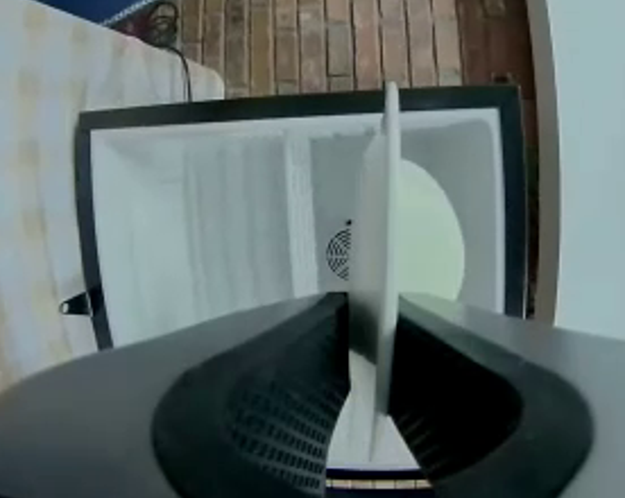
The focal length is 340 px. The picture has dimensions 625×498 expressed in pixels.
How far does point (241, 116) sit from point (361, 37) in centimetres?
47.3

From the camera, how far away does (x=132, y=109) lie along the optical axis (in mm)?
324

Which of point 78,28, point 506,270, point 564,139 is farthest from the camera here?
point 564,139

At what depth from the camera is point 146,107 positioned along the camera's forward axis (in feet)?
1.05

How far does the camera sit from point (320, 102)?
278mm

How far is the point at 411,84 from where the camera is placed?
621mm

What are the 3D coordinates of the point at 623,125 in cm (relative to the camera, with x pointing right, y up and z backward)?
(56.5, 18.2, -44.4)

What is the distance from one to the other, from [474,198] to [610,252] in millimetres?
474

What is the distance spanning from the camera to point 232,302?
1.938ft

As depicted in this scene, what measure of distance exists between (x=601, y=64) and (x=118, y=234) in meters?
0.80

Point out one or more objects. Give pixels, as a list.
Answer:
- plate (386, 204)

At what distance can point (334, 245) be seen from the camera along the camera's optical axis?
0.52 m

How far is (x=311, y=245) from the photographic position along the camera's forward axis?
0.42 meters

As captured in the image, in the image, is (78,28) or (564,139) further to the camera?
(564,139)

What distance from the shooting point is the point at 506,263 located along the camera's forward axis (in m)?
0.29

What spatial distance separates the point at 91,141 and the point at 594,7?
81.7cm

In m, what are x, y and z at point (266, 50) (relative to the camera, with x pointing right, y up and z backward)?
(-0.113, 0.420, -0.658)

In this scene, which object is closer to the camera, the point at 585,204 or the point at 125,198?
the point at 125,198
